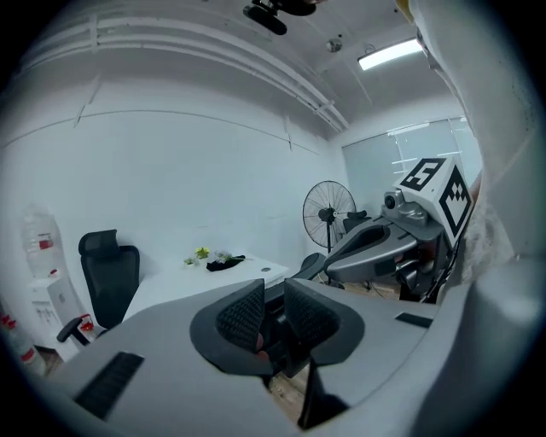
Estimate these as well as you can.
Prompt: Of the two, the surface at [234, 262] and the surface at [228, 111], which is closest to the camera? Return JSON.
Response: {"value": "surface at [234, 262]"}

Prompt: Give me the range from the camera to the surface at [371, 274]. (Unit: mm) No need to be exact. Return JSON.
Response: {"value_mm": 110}

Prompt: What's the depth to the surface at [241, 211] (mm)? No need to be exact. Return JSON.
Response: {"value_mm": 1424}

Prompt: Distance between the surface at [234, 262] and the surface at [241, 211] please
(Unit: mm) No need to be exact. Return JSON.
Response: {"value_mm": 587}

